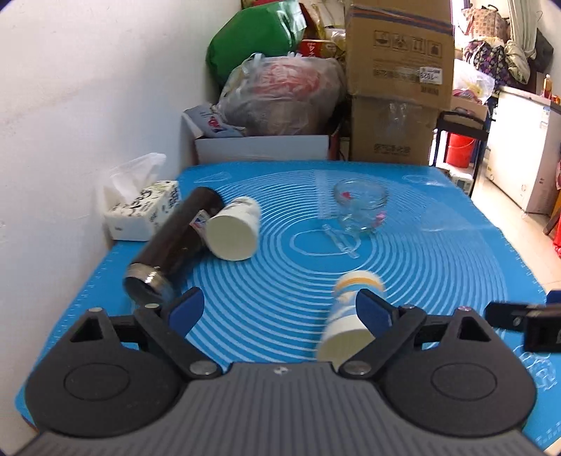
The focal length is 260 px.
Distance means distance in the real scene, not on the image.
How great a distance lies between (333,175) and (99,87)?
0.508m

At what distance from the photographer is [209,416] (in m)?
0.043

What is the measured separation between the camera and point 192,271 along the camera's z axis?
324mm

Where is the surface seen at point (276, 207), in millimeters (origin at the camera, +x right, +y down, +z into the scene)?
(-8, -38, 457)

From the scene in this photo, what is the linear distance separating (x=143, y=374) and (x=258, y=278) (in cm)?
26.5

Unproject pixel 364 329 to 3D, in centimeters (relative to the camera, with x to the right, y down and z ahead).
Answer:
(5.9, 7.1, 16.9)

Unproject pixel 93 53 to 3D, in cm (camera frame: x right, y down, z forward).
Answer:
(-30.9, -29.0, 27.2)

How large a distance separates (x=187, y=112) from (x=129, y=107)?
0.233 metres

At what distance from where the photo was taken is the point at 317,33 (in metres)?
1.020

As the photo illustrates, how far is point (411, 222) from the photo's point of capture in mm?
400

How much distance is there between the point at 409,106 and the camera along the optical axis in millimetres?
583

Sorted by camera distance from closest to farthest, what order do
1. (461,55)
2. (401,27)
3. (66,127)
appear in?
1. (66,127)
2. (401,27)
3. (461,55)

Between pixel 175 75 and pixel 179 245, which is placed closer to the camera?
pixel 179 245

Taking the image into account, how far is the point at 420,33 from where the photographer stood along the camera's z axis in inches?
15.92

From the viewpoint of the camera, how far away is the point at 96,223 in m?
0.354

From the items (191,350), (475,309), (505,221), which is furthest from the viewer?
(505,221)

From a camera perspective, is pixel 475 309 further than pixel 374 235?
No

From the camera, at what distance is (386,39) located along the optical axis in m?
0.435

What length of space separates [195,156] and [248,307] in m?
0.588

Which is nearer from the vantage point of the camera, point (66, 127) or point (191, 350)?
point (191, 350)

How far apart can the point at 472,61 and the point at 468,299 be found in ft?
7.905

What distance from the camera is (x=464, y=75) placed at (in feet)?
1.919
